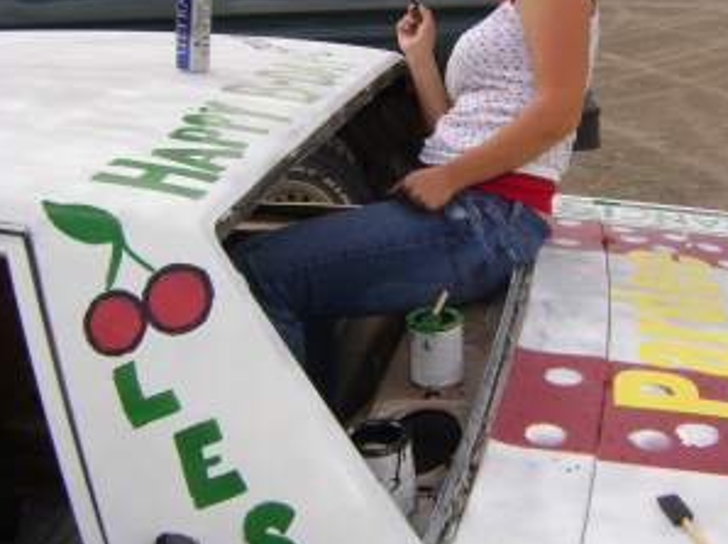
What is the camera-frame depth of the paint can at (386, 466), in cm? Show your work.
Opposite edges: (354, 424), (413, 512)
Actual size across the view ≈ 17.1 cm
Apparent size = √((413 - 354)² + (512 - 424)²) = 106 px
Focal length ≈ 940 px
Distance = focal length × actual size / apparent size = 940 × 17.1 / 106 = 151.6 cm
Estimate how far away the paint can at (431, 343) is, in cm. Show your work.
Opposite edges: (430, 308), (431, 391)
Actual size across the view ≈ 17.0 cm
Apparent size = √((431 - 430)² + (391 - 308)²) = 83 px
Distance = focal length × actual size / apparent size = 940 × 17.0 / 83 = 192.5 cm
